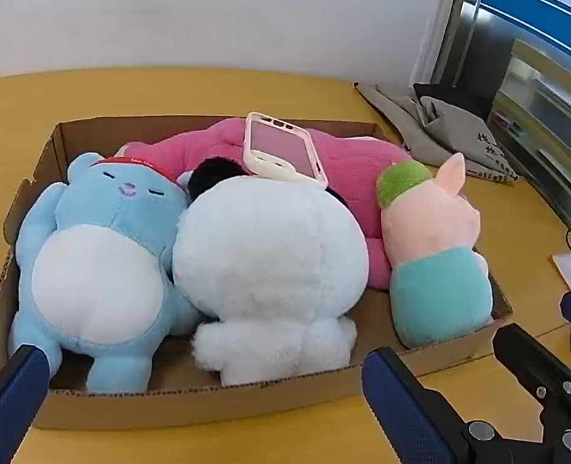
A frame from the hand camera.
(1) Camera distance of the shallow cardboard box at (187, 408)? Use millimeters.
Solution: Somewhere near 226 mm.
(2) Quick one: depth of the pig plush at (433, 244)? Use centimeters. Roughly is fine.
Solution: Roughly 33 cm.
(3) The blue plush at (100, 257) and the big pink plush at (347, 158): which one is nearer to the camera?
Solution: The blue plush is the nearer one.
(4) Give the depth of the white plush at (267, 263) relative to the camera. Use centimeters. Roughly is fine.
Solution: It's about 25 cm away.
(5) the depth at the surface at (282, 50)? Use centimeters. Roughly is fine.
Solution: Estimated at 88 cm.
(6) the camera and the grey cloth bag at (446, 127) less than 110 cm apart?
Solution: yes
